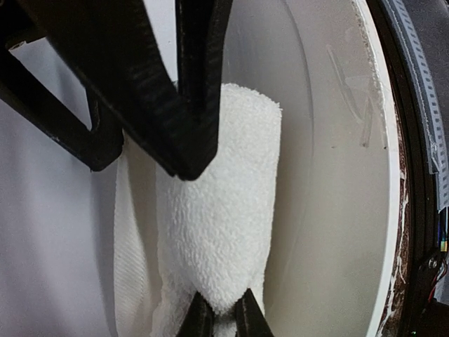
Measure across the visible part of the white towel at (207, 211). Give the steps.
Physical size ~ 4.3 cm
Endpoints: (157, 207), (272, 217)
Apparent size = sqrt((272 - 157)**2 + (217 - 207)**2) = 115 px
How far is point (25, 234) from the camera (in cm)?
10.2
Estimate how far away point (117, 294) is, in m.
0.100
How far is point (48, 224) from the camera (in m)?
0.107
